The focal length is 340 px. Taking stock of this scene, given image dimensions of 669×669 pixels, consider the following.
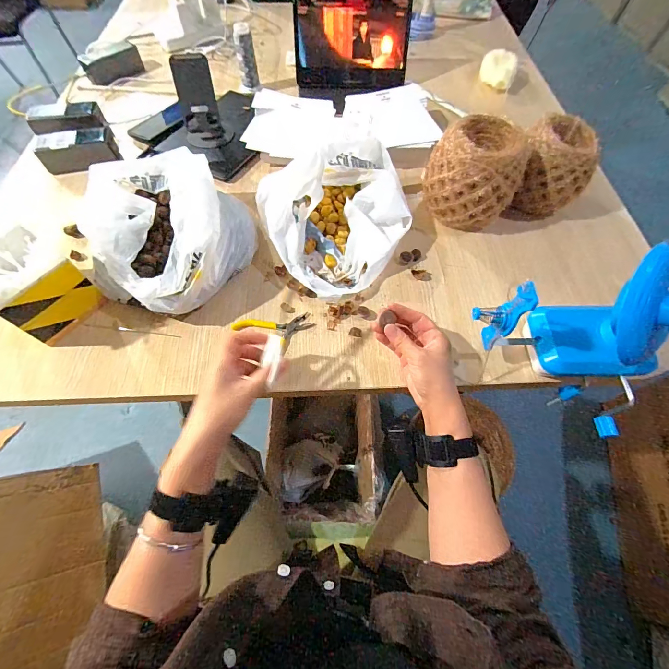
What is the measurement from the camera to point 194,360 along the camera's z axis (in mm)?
490

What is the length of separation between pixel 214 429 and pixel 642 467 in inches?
49.64

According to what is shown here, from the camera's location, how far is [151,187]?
0.59 meters

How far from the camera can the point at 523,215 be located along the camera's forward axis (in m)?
0.63

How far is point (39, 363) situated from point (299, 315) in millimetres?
369

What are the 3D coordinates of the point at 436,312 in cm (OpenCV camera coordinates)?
(16.0, -3.5, 53.5)

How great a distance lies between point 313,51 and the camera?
0.81m

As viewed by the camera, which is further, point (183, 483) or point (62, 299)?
point (62, 299)

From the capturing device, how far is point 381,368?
0.49 m

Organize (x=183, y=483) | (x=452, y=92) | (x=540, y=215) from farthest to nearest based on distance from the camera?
(x=452, y=92)
(x=540, y=215)
(x=183, y=483)

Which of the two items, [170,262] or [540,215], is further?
[540,215]

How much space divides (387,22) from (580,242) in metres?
0.65

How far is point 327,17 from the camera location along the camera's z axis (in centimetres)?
76.8

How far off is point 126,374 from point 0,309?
156 mm

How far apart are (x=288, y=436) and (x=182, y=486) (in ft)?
2.11

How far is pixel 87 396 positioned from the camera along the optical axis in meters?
0.46

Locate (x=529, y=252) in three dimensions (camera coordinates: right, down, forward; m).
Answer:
(0.351, -0.148, 0.613)

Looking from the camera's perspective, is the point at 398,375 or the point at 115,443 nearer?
the point at 398,375

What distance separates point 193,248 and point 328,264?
214 millimetres

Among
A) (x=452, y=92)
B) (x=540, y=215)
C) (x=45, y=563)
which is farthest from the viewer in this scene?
(x=452, y=92)

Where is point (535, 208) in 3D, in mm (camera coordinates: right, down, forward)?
(363, -228, 615)

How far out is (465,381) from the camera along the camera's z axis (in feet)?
1.57

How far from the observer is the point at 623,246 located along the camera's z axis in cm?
60.6
